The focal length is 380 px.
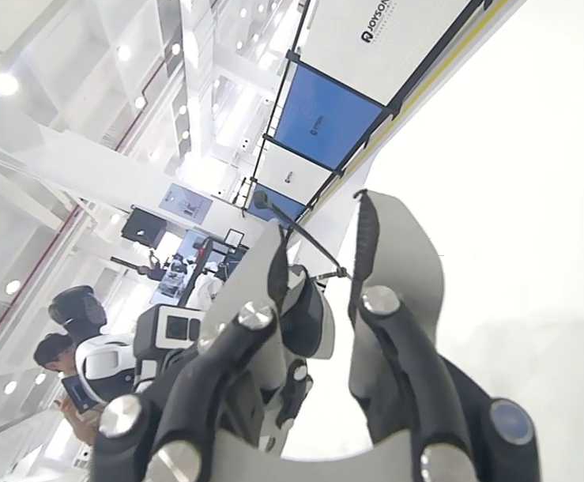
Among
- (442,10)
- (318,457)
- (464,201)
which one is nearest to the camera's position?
(464,201)

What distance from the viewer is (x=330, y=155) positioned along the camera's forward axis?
3.981m

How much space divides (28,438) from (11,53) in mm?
6478

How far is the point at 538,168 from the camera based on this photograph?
237mm

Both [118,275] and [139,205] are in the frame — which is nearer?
[139,205]

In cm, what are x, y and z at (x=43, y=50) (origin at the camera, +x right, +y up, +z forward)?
(-358.2, 281.5, 542.6)

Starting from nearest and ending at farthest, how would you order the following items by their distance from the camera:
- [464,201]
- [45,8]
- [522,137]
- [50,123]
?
[522,137] < [464,201] < [45,8] < [50,123]

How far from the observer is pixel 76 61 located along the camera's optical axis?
5926 mm

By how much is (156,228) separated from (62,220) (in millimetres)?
2327

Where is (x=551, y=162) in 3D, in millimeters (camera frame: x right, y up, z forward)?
(181, 55, 227)

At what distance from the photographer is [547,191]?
22.2cm

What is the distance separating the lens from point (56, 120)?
19.967ft

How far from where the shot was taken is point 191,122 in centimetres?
721.0

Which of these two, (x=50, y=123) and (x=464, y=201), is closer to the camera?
(x=464, y=201)

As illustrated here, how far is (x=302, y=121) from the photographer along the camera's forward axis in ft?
11.956

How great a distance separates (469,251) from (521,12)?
0.277m

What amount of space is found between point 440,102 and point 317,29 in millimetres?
2576

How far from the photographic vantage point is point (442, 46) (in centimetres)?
237.1

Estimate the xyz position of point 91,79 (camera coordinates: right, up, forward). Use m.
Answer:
(-3.372, 2.818, 6.321)

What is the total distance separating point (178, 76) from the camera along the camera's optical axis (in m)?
7.423

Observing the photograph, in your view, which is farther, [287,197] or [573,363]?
[287,197]

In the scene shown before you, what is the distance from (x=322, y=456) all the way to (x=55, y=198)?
306.73 inches

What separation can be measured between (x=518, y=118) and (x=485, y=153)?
3.9cm
